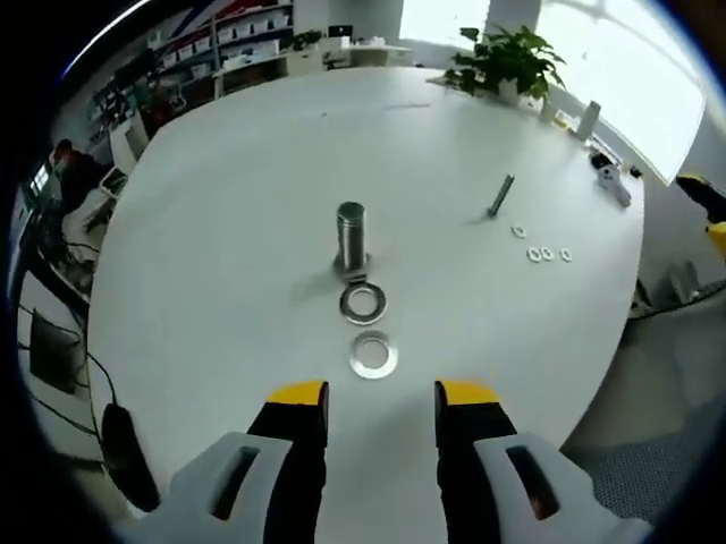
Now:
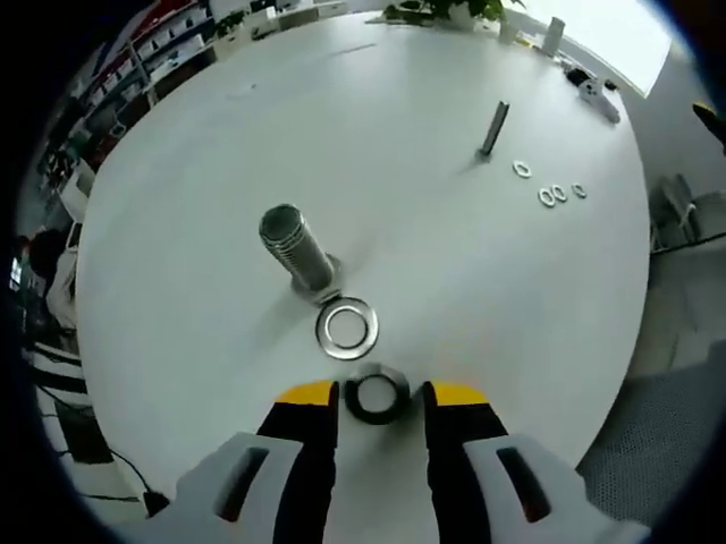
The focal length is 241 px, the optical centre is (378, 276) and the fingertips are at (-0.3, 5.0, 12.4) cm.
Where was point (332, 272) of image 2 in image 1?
[364, 261]
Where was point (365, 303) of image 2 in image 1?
[381, 290]
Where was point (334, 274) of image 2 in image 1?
[364, 263]
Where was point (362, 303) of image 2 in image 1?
[380, 291]
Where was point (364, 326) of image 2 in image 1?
[377, 306]
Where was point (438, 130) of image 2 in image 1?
[460, 189]
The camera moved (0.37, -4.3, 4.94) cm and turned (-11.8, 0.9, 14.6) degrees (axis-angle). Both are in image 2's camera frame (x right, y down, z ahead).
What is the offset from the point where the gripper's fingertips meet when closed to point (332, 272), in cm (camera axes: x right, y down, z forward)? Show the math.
In image 1: (364, 261)
Lens distortion: small
Corrected for the turn = (364, 261) rotated by (11.8, -0.9, -14.6) degrees = (350, 215)
Disparity in y = 215 - 272 = -57 px
Pixels from centre = 215 - 276 = -61 px
Depth = (focal length · move down - pixels from centre · move ahead) / disparity = (241 · (-4.3) - (-61) · 4.94) / (-57) = (-1036.3 - (-301.34)) / (-57) = -734.96 / (-57) = 12.9 cm
Right of the camera = (x - centre x) · depth / focal length = (332 - 378) · 12.9 / 241 = -2.5 cm
Down from the camera = (y - centre y) · depth / focal length = (272 - 276) · 12.9 / 241 = -0.2 cm
From the fingertips = (right, down, depth) - fingertips = (-2.5, -0.2, 12.9) - (-0.3, 5.0, 12.4) = (-2.2, -5.2, 0.5) cm
Between the fingers? no
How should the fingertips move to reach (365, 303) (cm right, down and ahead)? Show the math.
In image 1: (381, 290)
Lens distortion: small
Corrected for the turn = (381, 290) rotated by (11.8, -0.9, -14.6) degrees = (374, 240)
Disparity in y = 240 - 303 = -63 px
Pixels from centre = 240 - 276 = -36 px
Depth = (focal length · move down - pixels from centre · move ahead) / disparity = (241 · (-4.3) - (-36) · 4.94) / (-63) = (-1036.3 - (-177.84)) / (-63) = -858.46 / (-63) = 13.6 cm
Right of the camera = (x - centre x) · depth / focal length = (365 - 378) · 13.6 / 241 = -0.7 cm
Down from the camera = (y - centre y) · depth / focal length = (303 - 276) · 13.6 / 241 = 1.5 cm
From the fingertips = (right, down, depth) - fingertips = (-0.7, 1.5, 13.6) - (-0.3, 5.0, 12.4) = (-0.4, -3.5, 1.2) cm
Between the fingers? no
